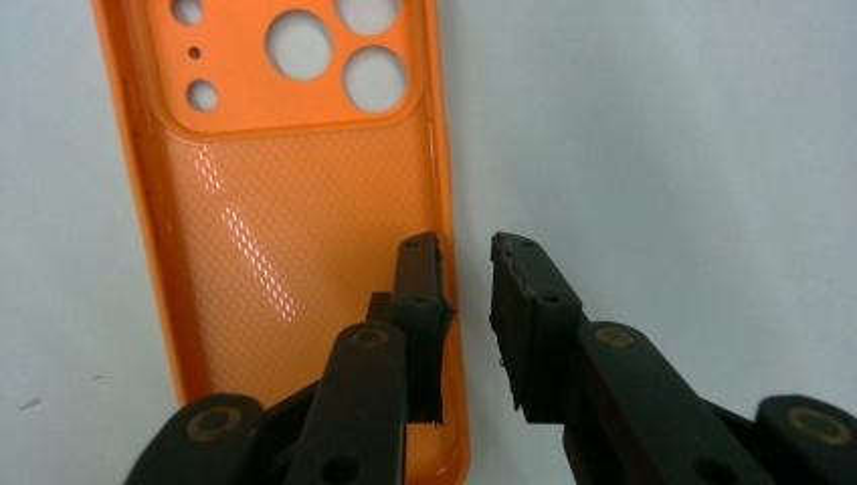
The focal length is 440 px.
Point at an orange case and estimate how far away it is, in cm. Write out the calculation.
Location: (288, 182)
Opposite edges: (137, 206), (449, 179)
Apparent size = √((449 - 137)² + (206 - 179)²) = 313 px
Real size ≈ 7.8 cm
Distance from the camera = focal length · real size / apparent size = 440 · 7.8 / 313 = 11.0 cm
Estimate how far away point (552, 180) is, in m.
0.124
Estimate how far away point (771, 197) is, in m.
0.131
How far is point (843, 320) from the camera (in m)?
0.140
